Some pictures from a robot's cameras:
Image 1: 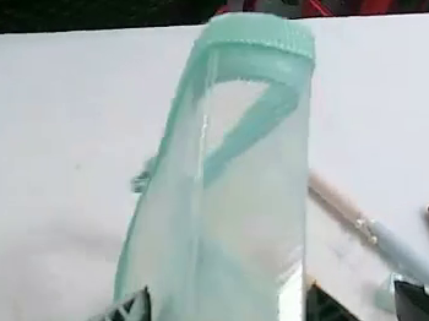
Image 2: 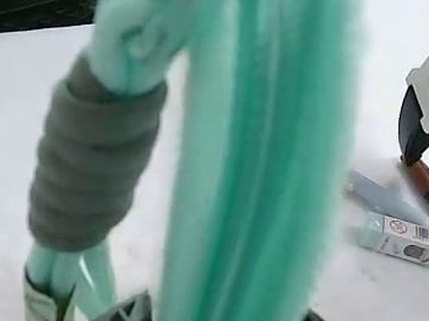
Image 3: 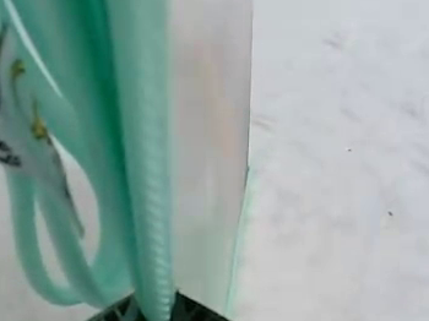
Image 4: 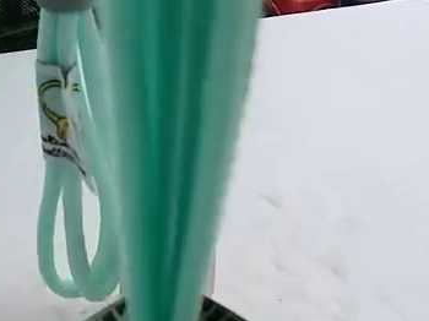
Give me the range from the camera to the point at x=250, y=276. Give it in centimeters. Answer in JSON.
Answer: {"value_cm": 27.9}
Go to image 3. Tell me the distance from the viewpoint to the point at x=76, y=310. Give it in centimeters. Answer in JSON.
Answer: {"value_cm": 20.3}
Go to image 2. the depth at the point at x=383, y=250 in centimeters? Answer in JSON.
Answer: {"value_cm": 32.9}
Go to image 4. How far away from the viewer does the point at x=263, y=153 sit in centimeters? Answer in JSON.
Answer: {"value_cm": 36.4}
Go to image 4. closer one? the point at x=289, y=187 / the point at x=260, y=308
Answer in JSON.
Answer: {"value": "point at x=260, y=308"}
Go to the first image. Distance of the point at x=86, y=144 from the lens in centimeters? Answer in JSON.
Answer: {"value_cm": 35.8}
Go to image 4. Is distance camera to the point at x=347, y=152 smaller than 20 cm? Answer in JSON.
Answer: {"value": false}
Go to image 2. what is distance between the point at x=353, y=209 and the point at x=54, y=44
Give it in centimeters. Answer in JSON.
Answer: {"value_cm": 25.1}
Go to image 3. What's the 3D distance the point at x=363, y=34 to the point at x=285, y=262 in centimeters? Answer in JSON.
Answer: {"value_cm": 14.6}
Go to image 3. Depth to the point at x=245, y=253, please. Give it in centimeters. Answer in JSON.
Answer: {"value_cm": 22.4}
